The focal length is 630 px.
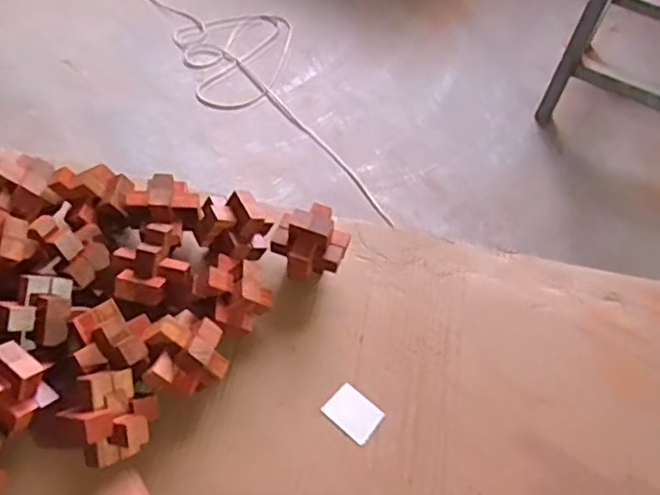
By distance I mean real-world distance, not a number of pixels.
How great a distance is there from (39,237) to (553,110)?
1.868 meters

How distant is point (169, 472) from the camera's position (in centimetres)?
57.9

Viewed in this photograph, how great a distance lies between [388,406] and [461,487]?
10.1 centimetres

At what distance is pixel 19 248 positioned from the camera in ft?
2.057

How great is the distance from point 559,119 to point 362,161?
70.6 cm

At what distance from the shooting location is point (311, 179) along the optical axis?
1832 mm

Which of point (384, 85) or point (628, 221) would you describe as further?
point (384, 85)

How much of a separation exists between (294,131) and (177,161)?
1.242 ft

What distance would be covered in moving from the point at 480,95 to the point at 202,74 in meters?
0.906

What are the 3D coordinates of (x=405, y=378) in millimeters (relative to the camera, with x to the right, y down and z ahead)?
(79, 138, 662)

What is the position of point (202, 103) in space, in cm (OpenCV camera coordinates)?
(-40.2, -45.4, 196.4)

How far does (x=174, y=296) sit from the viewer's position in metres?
0.648

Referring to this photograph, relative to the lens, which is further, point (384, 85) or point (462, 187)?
point (384, 85)

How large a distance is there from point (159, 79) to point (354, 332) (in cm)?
172.9

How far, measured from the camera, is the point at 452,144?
199.7 centimetres

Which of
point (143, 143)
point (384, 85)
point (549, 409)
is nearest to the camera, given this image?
point (549, 409)

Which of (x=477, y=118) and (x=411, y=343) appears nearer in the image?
(x=411, y=343)

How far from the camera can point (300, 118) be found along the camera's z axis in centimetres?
199.7

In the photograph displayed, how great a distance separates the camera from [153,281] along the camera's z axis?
0.633 metres

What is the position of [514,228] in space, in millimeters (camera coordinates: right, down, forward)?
(543, -56, 1872)

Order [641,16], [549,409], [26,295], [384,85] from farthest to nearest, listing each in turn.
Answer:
[641,16], [384,85], [549,409], [26,295]

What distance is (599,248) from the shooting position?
185.4cm

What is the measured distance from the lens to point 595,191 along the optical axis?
6.208 feet
